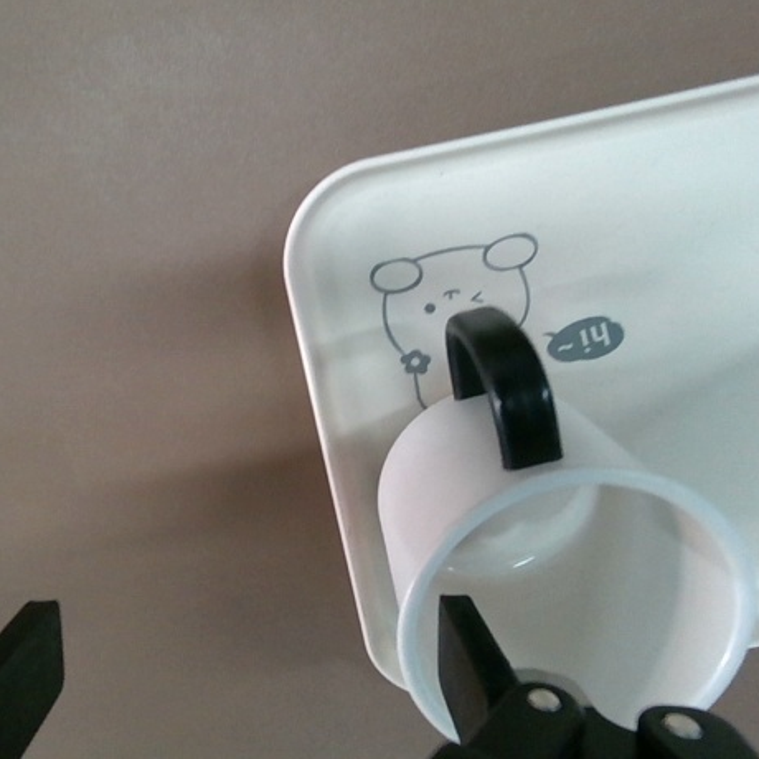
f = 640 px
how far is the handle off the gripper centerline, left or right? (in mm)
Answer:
right 63
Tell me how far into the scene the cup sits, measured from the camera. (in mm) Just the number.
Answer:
227
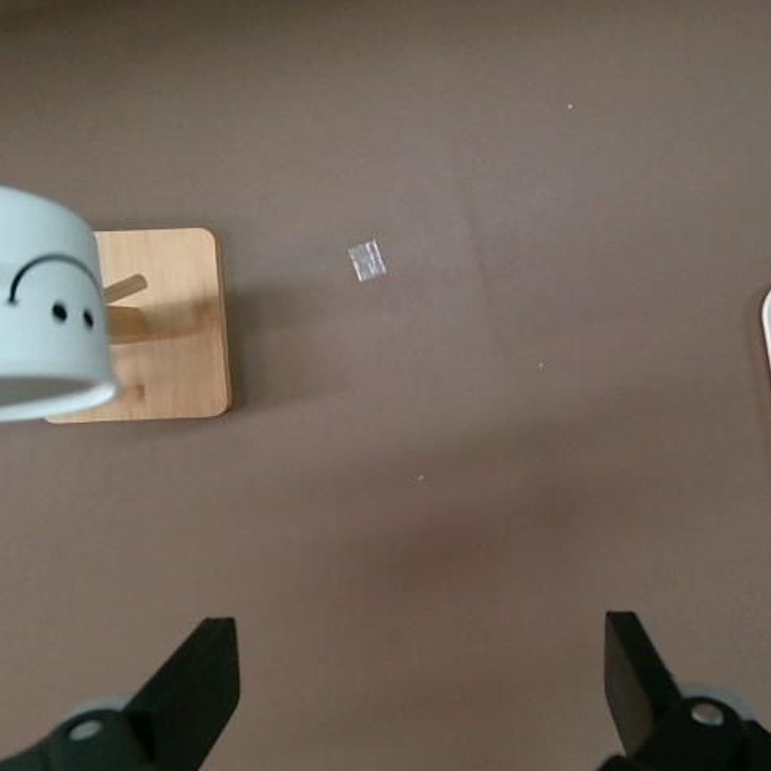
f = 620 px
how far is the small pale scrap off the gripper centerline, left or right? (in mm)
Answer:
left 72
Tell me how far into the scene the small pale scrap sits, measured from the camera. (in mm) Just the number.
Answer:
532
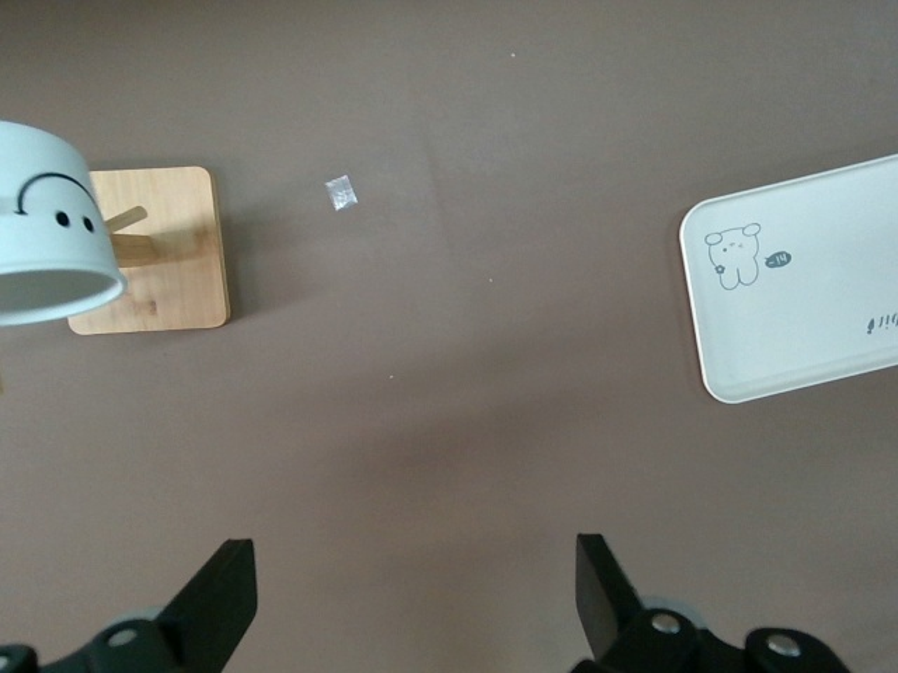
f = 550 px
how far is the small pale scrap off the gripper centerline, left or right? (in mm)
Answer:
left 102
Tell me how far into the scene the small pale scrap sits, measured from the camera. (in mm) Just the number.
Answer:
544
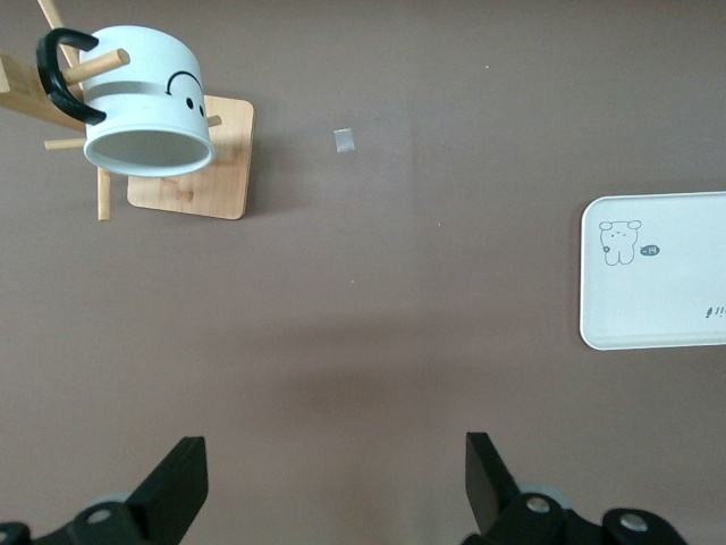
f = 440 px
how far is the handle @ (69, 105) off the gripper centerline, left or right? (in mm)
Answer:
left 190
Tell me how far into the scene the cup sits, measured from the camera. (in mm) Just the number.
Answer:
307
